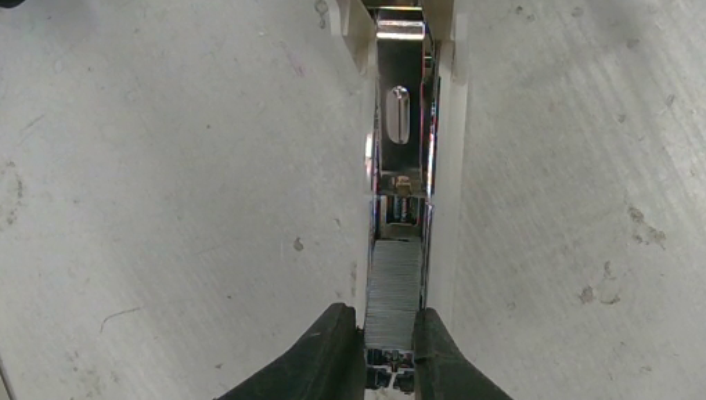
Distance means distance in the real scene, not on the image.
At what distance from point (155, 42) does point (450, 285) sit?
0.12 meters

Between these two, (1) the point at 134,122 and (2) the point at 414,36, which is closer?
(2) the point at 414,36

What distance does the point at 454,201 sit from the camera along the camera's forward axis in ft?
0.59

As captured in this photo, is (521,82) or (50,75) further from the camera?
(50,75)

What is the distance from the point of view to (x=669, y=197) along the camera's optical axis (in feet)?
0.55

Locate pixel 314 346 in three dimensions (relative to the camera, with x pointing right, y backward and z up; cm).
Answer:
(-0.7, -11.0, -2.7)

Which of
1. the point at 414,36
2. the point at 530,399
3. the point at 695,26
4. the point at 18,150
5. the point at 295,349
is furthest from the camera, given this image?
the point at 18,150

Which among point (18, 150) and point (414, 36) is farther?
point (18, 150)

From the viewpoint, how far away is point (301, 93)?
187 millimetres

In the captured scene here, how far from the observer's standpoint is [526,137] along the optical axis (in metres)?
0.17

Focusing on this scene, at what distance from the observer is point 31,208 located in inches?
8.27

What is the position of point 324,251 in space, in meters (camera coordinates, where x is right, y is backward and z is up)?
(-0.009, -0.191, -0.017)

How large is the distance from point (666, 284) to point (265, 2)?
0.15 meters

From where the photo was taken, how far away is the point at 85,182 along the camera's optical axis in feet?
0.67

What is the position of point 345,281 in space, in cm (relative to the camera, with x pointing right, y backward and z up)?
(-0.2, -19.1, -2.6)

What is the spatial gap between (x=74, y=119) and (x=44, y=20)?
31 mm

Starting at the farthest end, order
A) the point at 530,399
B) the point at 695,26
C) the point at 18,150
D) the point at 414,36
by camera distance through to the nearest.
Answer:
the point at 18,150
the point at 530,399
the point at 695,26
the point at 414,36

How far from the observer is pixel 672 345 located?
0.17 metres

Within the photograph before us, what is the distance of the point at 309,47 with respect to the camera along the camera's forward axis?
185 mm

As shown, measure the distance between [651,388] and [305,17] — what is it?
155mm

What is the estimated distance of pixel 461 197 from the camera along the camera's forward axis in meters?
0.18

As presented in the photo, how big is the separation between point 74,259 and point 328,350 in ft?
0.45

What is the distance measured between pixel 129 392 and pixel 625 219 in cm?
17.5
